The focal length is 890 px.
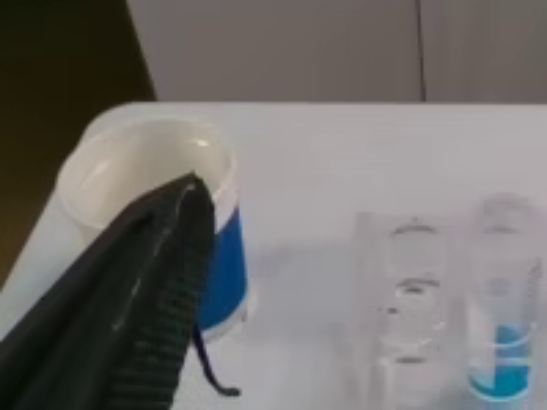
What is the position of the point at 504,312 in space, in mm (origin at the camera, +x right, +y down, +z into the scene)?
(93, 43, 346)

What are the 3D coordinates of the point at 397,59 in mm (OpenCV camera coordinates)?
(193, -224, 1369)

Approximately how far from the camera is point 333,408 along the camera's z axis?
1.347 ft

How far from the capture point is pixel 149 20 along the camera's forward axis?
129.3cm

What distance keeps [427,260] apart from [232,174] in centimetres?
9.5

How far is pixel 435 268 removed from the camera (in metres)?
0.378

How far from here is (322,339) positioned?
1.443 feet

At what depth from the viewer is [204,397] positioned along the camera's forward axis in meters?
0.429

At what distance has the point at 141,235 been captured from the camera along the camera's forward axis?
10.7 centimetres

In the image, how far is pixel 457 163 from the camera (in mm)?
517

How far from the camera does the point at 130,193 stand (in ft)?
1.371

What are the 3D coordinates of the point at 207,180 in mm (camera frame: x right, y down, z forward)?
(-27, -11, 412)

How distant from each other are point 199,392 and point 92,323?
346mm

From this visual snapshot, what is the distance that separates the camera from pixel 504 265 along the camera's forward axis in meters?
0.350

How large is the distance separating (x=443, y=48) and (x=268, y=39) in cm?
26.8
